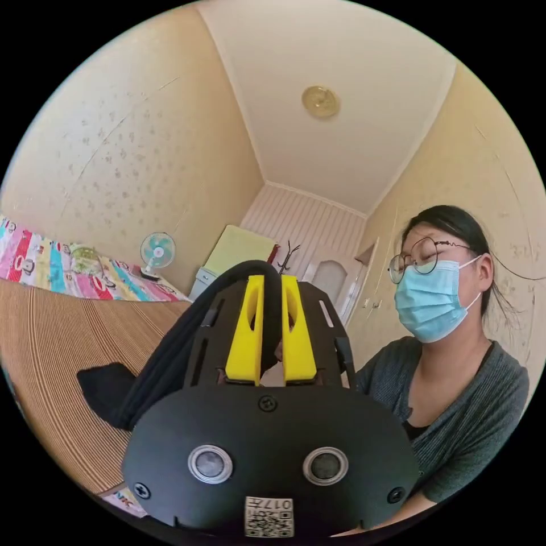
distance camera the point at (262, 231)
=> about 269.0 cm
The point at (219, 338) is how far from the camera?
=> about 7.3 cm
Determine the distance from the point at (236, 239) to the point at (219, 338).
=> about 252.0 cm
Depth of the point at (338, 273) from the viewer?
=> about 247.6 cm
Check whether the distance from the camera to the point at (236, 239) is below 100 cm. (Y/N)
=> N
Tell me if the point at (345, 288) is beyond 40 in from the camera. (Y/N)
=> Y
